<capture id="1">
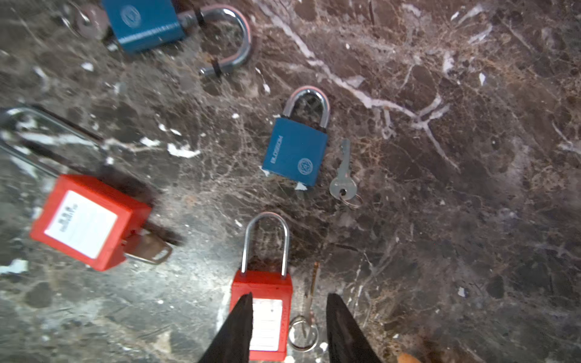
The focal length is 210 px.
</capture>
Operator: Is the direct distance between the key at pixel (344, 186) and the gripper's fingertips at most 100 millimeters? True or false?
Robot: True.
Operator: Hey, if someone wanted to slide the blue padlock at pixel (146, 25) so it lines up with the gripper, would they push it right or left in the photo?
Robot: right
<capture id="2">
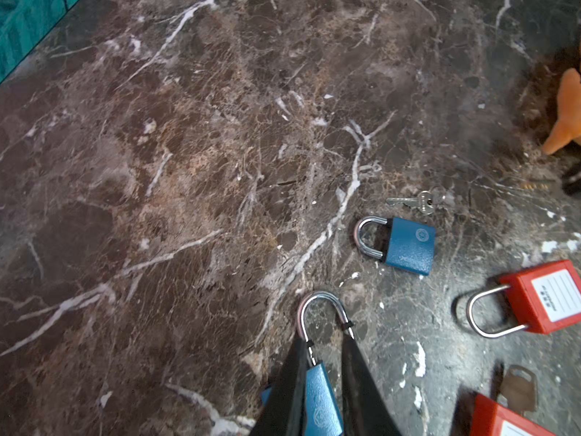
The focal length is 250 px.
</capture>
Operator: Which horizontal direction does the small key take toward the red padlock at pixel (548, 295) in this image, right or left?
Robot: right
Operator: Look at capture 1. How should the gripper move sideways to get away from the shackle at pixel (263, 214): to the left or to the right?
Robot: right
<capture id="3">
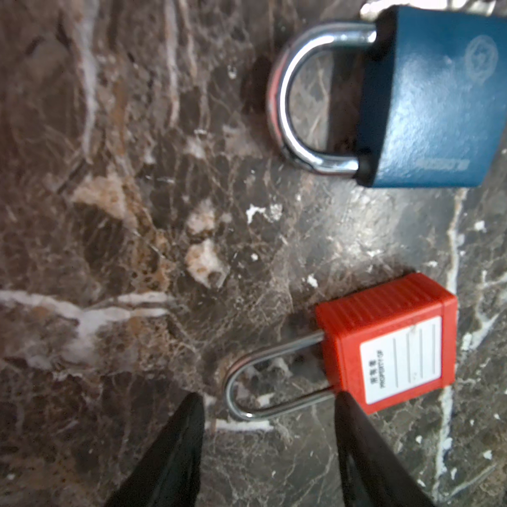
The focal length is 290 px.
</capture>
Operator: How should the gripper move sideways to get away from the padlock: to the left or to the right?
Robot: left
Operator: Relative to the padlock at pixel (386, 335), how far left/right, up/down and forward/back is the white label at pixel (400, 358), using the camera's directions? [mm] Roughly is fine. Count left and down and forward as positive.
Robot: -7, 9, 4
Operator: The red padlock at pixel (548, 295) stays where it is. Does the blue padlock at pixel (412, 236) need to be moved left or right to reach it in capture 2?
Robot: right
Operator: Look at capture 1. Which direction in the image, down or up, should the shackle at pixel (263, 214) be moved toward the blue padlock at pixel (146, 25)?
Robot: up
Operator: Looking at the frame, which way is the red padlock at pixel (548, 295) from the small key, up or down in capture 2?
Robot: down
